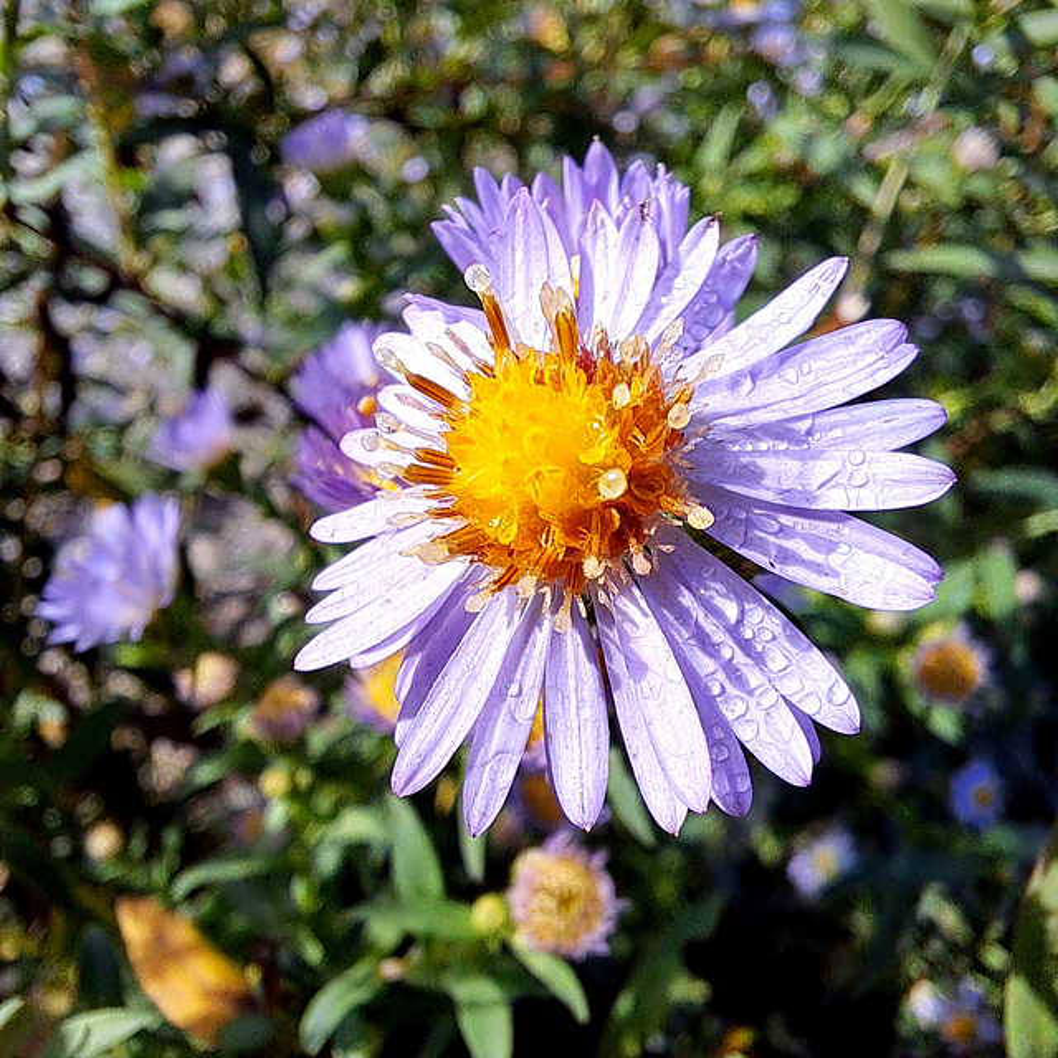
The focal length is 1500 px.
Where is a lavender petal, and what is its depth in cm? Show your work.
Location: (824, 478)
Opposite edges: (688, 471), (953, 481)
Size in pixels = √((953 − 688)² + (481 − 471)²) = 265 px
True size ≈ 1.5 cm
Depth = focal length × true size ÷ size in pixels = 1500 × 1.5 ÷ 265 = 8.5 cm
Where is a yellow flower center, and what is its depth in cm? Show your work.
Location: (557, 457)
Opposite edges: (481, 562), (637, 338)
Size in pixels = √((637 − 481)² + (562 − 338)²) = 273 px
True size ≈ 1.7 cm
Depth = focal length × true size ÷ size in pixels = 1500 × 1.7 ÷ 273 = 9.3 cm
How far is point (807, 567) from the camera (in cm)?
8.7
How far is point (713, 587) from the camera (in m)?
0.091
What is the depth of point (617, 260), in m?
0.092
